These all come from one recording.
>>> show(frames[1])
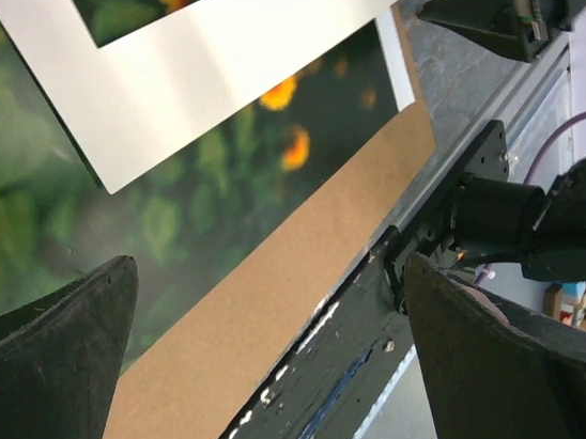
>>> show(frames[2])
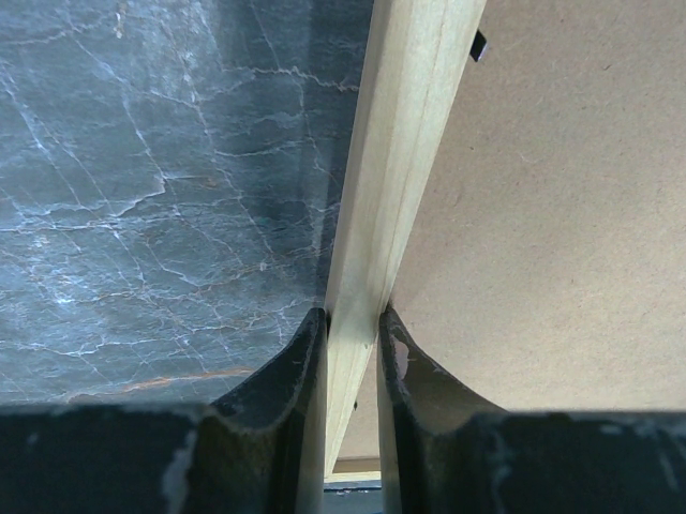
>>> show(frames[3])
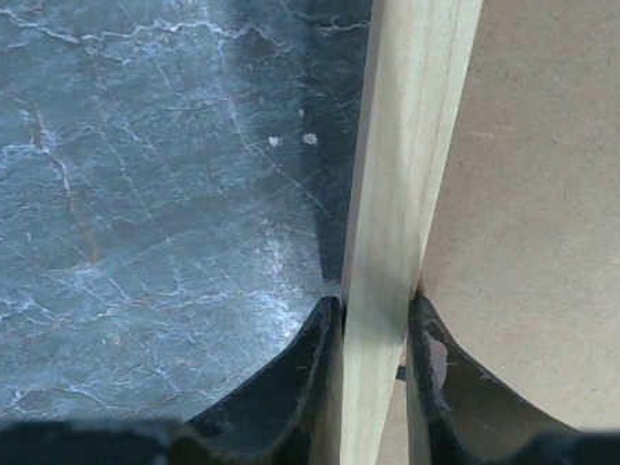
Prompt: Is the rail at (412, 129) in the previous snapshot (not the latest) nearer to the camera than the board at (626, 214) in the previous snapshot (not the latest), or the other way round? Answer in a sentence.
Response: That's the rail.

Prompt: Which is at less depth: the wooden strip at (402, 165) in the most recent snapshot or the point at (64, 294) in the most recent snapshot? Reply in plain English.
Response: Going with the wooden strip at (402, 165) in the most recent snapshot.

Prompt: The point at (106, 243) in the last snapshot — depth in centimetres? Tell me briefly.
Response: Roughly 14.3cm from the viewpoint.

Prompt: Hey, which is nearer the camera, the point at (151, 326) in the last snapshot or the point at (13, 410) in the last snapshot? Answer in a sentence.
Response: The point at (151, 326) in the last snapshot sits closer.

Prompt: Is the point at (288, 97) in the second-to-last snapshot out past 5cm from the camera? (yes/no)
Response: yes

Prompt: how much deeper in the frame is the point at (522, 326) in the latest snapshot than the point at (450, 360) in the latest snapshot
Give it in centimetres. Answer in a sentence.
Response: It's 5.8cm farther away.

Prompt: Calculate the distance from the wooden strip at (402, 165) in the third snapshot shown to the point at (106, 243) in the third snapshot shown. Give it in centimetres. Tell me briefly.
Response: ~7.0cm

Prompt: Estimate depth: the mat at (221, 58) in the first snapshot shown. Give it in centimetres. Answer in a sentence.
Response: It's about 21.2cm away.

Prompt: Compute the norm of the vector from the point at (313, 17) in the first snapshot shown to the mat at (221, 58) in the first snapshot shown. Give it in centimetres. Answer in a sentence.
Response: I'd say 6.7cm.

